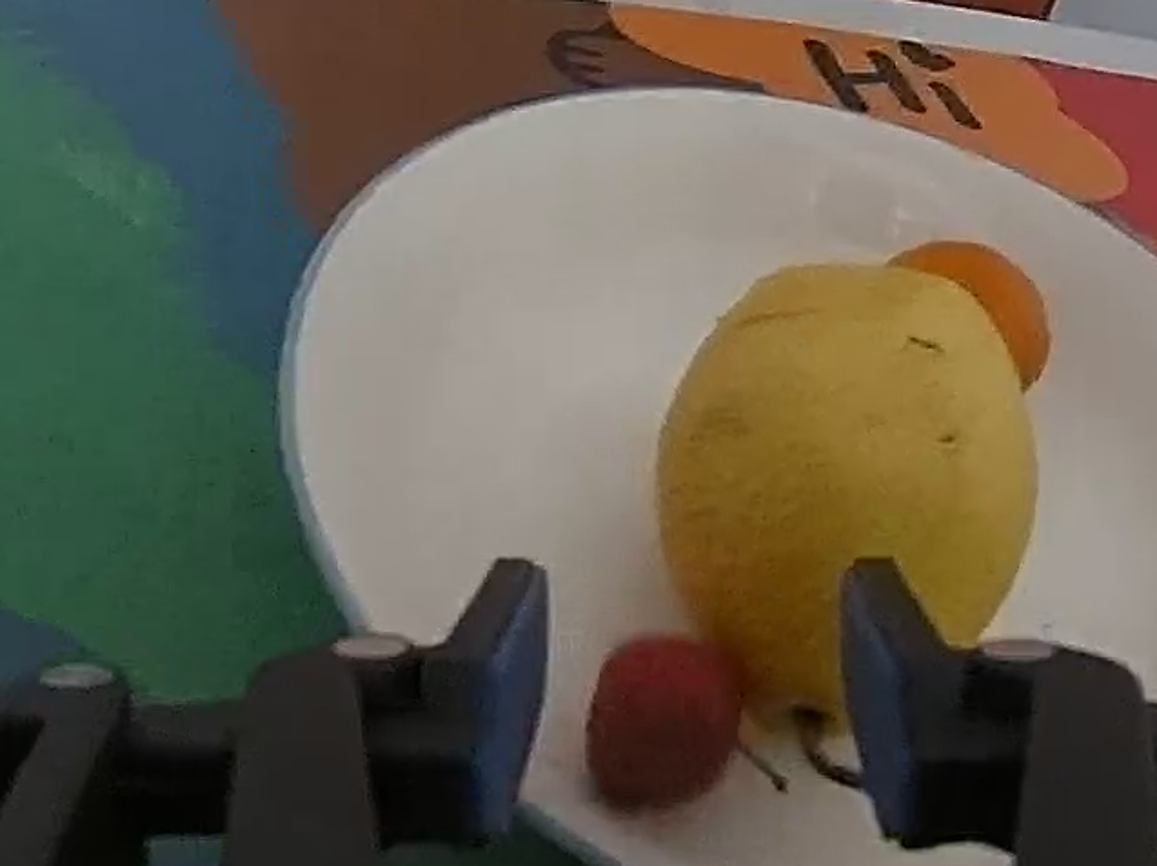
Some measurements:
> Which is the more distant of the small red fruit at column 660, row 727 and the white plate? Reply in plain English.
Comparing the small red fruit at column 660, row 727 with the white plate, the object at greater depth is the white plate.
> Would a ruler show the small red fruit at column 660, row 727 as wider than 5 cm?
No.
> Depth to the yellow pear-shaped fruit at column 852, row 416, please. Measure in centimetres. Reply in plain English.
Measured from the camera, the yellow pear-shaped fruit at column 852, row 416 is 19.1 cm away.
